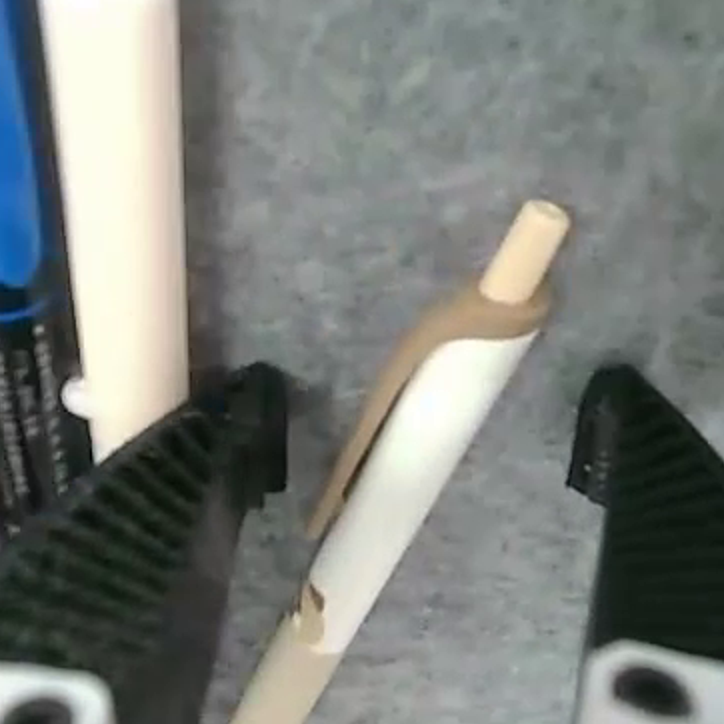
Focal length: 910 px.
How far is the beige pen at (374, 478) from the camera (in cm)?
11.6
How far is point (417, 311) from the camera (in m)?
0.105
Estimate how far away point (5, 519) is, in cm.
11.9
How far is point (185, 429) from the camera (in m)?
0.106
